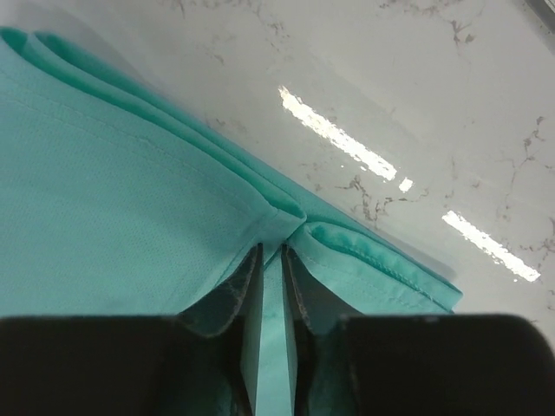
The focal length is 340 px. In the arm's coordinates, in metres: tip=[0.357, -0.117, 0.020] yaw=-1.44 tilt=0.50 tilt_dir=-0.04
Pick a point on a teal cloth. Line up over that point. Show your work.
Teal cloth: pixel (132, 207)
Where the gripper would land: (270, 247)
Error right in the image: about -0.057 m
Error up in the image: about 0.024 m
Image right, in the arm's axes = (cos(yaw), sin(yaw)) = (cos(-1.44), sin(-1.44)) = (0.130, -0.991)
Image up, in the arm's axes = (-sin(yaw), cos(yaw)) = (0.991, 0.130)
Move = error right * image right + error up * image up = -0.057 * (0.130, -0.991) + 0.024 * (0.991, 0.130) = (0.016, 0.060) m
Goal = tip + move = (0.357, -0.117) + (0.016, 0.060) = (0.373, -0.057) m
Length of the move = sqrt(0.016^2 + 0.060^2) = 0.062 m
Lined up before moving (within 0.02 m)? 0.062 >= 0.02, so no
